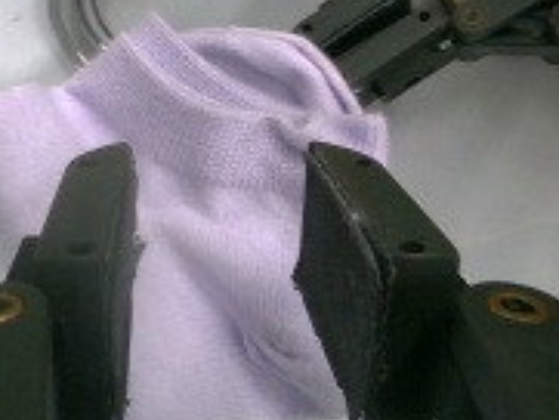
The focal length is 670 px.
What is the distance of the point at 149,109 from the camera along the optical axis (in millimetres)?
143

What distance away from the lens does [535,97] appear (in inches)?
10.49

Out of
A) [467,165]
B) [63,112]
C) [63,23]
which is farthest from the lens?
[467,165]

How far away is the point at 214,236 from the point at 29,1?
9.3cm

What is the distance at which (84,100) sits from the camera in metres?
0.143

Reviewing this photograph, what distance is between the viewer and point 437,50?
7.38 inches

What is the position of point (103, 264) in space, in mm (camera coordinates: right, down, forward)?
(-18, 5, 66)

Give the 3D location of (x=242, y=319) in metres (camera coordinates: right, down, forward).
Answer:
(-0.008, 0.021, 0.129)

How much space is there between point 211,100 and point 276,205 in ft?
0.090

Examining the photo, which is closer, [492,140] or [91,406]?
[91,406]

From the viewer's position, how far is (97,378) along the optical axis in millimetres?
64

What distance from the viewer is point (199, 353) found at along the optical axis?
4.92 inches

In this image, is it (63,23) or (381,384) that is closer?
(381,384)

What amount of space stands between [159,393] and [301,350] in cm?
2.7

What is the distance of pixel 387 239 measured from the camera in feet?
0.241

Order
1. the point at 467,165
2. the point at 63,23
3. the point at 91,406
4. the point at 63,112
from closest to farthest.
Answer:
the point at 91,406 → the point at 63,112 → the point at 63,23 → the point at 467,165

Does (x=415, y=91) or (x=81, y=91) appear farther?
(x=415, y=91)

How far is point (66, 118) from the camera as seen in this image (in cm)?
14.1

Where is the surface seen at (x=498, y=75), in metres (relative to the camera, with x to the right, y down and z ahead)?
(0.079, -0.050, 0.261)

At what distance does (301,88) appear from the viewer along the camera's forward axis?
16.1cm

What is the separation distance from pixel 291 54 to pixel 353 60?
0.027 metres

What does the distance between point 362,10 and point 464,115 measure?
75 mm

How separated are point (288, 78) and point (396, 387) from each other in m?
0.102
